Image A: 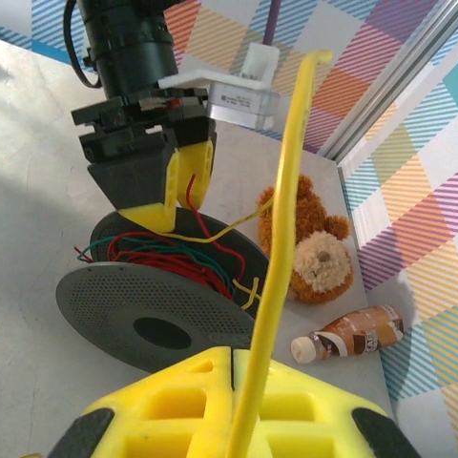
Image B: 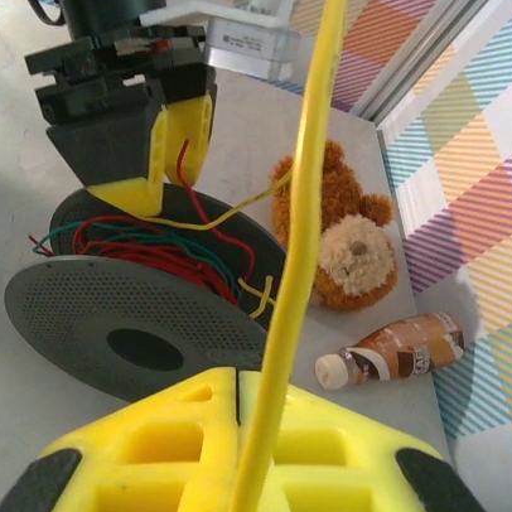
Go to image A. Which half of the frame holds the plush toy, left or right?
right
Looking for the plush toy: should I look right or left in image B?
right
